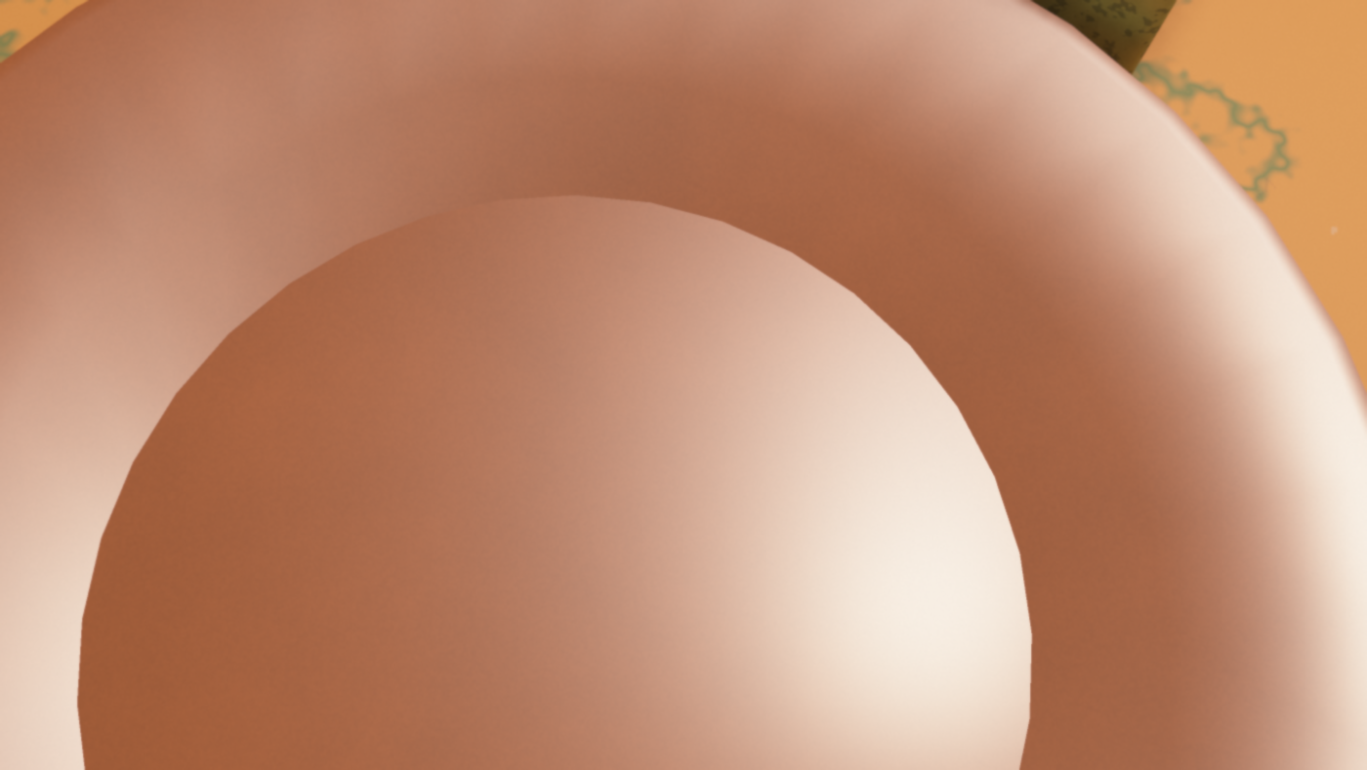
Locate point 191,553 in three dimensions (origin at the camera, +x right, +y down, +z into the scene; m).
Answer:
(-0.076, 0.026, 0.217)

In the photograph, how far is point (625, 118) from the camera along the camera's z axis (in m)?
0.236

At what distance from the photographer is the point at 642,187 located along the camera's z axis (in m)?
0.236

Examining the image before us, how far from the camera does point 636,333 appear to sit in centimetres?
22.9

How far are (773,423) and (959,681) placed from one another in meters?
0.049

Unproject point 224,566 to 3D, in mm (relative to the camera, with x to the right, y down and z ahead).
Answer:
(-71, 28, 216)

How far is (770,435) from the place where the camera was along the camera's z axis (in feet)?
0.734

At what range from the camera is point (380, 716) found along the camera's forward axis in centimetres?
20.9

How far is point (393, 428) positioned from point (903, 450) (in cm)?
8.1

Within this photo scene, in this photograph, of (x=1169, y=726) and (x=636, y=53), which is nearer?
(x=1169, y=726)

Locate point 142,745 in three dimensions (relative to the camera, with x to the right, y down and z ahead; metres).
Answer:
(-0.080, 0.053, 0.208)

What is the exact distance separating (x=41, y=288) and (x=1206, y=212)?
0.601 feet

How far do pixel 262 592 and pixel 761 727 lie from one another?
79 millimetres

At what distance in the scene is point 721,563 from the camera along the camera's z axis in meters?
0.217

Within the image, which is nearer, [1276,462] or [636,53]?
[1276,462]

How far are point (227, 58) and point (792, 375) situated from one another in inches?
4.18

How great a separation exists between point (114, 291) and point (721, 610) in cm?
10.9

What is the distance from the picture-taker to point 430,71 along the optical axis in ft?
0.771

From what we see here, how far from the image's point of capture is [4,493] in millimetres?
215

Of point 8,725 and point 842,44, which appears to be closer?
point 8,725

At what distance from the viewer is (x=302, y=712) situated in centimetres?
21.0
